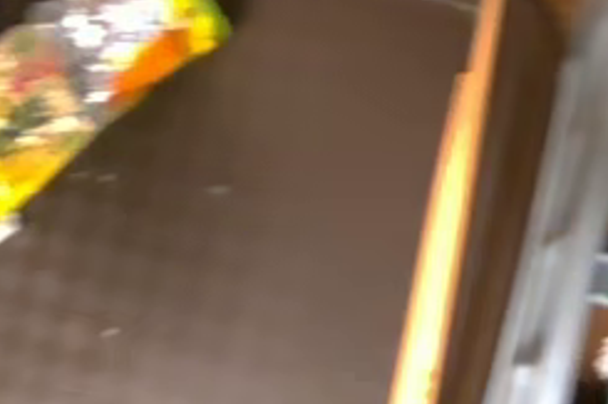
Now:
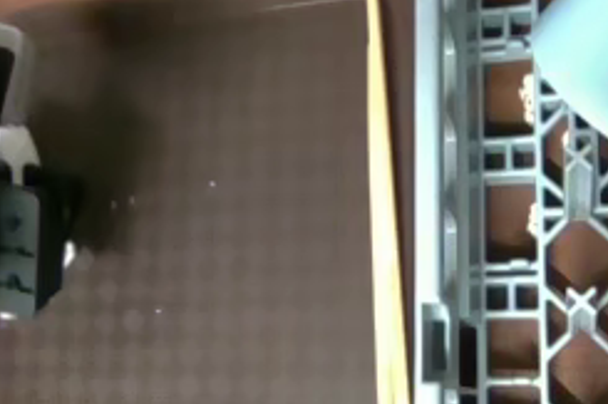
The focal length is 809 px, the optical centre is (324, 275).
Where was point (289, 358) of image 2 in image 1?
out of view
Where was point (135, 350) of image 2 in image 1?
[67, 375]
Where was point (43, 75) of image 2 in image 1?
out of view
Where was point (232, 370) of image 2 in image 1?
out of view
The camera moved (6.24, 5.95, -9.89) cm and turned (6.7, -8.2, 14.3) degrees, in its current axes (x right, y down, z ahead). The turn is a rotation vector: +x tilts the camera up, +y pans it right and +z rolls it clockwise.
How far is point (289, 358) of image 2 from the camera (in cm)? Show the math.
Match in image 1: out of view, so can't triangulate
Depth ≈ 41.1 cm
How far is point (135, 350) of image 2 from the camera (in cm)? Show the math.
Match in image 1: (67, 375)
Lens distortion: small
With the camera's turn undone = (67, 375) rotated by (-6.7, 8.2, -14.3) degrees = (228, 514)
Disparity in y = 514 - 350 = 164 px
Pixels from centre = 514 - 275 = 239 px
Depth = (focal length · move down - pixels from centre · move ahead) / disparity = (809 · 5.95 - 239 · (-9.89)) / 164 = (4813.55 - (-2363.71)) / 164 = 7177.26 / 164 = 43.8 cm
